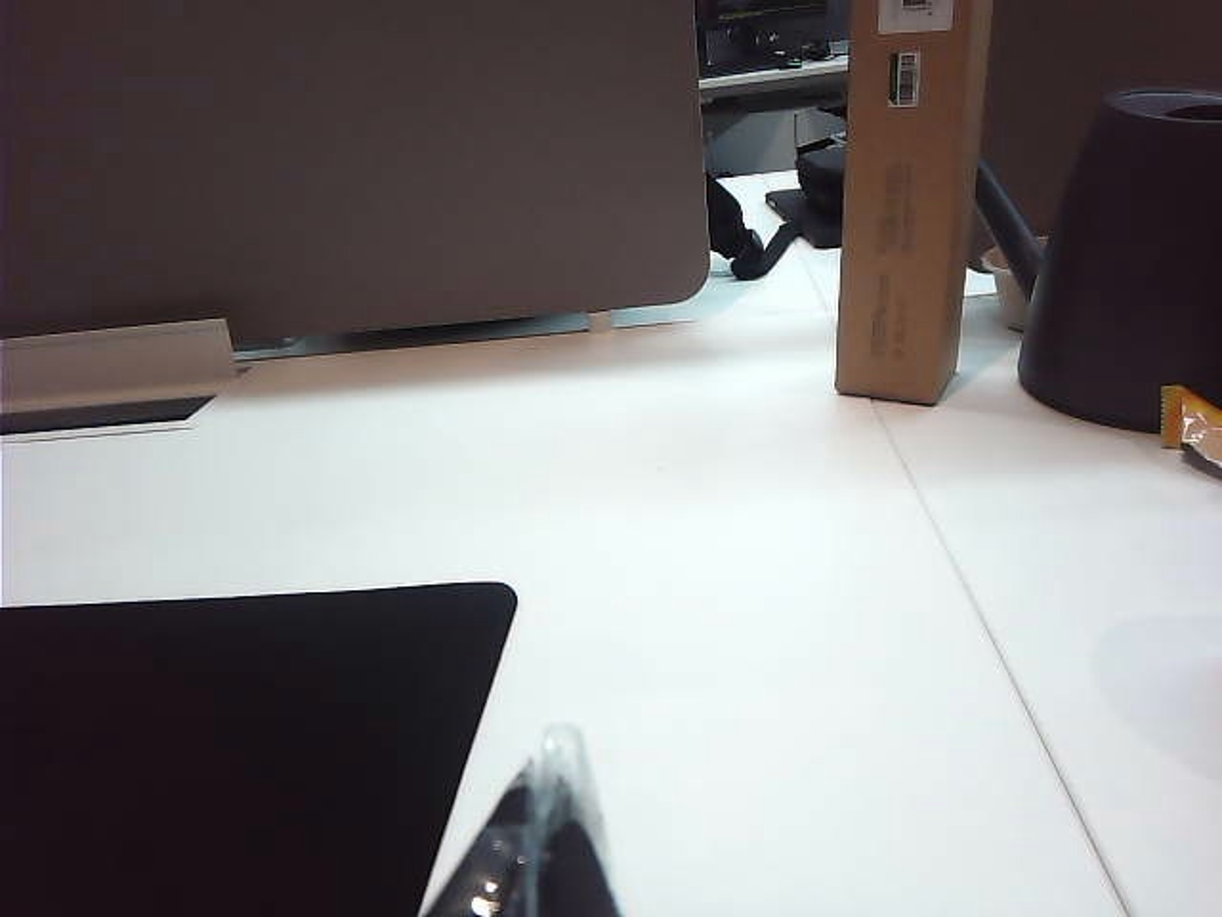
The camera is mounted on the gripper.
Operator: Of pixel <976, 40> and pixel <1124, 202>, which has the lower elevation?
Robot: Pixel <1124, 202>
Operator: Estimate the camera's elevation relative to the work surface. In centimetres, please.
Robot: 24.3 centimeters
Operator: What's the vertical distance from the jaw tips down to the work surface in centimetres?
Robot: 16.9 centimeters
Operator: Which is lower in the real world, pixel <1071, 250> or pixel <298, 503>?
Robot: Pixel <298, 503>
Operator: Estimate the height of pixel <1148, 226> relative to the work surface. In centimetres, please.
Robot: 11.5 centimeters
